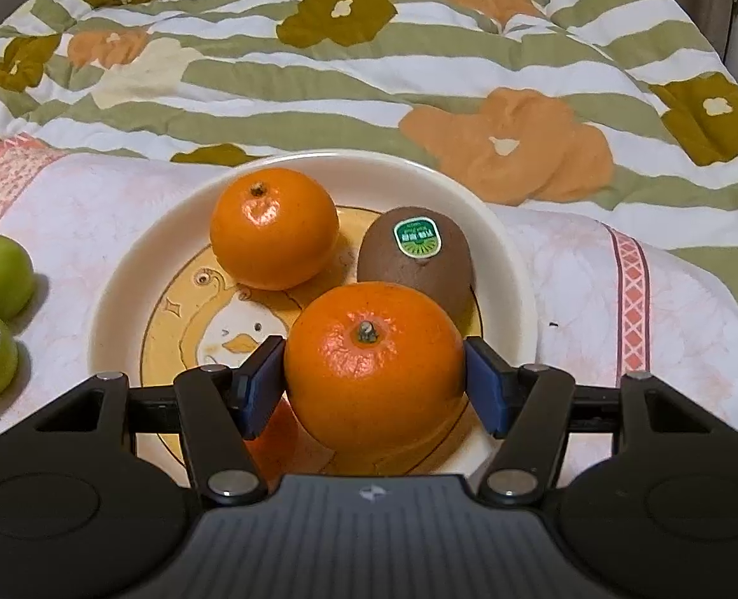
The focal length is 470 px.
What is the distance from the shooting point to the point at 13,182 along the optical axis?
342 mm

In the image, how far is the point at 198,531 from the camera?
0.051 m

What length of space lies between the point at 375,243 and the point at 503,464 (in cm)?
14.6

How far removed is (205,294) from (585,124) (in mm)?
532

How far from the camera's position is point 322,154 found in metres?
0.250

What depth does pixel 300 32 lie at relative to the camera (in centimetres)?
78.9

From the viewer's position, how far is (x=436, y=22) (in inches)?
26.52

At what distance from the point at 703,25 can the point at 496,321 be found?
4.227 feet

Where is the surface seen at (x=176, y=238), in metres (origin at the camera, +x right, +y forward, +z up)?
(-0.105, 0.242, 0.031)

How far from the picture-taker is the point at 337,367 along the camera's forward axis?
12.1cm

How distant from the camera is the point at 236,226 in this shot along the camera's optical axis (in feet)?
0.679

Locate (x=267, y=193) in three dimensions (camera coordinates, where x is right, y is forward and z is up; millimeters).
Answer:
(-45, 205, 47)

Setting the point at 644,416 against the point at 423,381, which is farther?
the point at 423,381

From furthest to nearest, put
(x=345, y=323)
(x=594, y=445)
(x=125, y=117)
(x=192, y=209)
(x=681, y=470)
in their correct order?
(x=125, y=117) → (x=192, y=209) → (x=594, y=445) → (x=345, y=323) → (x=681, y=470)

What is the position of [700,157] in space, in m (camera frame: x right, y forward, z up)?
(0.454, 0.511, 0.177)

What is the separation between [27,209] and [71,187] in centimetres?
4.7

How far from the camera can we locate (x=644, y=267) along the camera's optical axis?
0.723ft

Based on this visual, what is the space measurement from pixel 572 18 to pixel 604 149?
0.471 meters

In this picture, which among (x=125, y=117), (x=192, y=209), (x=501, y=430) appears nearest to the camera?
(x=501, y=430)

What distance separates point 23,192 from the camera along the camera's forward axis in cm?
32.8

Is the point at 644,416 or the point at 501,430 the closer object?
the point at 644,416

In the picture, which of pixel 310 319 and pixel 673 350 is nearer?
pixel 310 319

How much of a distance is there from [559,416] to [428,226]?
0.431ft
